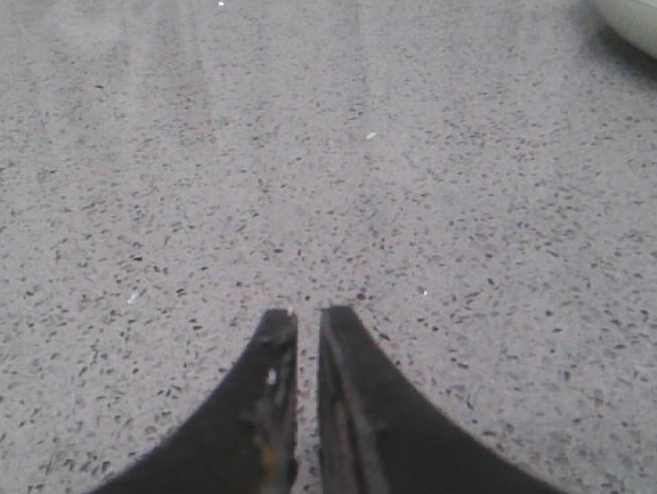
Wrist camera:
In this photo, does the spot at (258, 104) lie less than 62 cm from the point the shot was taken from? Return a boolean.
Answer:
True
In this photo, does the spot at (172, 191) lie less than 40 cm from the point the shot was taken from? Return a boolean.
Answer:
True
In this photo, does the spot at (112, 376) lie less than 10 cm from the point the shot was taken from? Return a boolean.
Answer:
False
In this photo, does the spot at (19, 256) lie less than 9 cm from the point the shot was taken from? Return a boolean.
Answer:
False
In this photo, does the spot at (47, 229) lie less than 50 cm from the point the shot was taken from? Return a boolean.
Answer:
True
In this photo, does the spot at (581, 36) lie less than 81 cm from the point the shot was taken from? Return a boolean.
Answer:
True
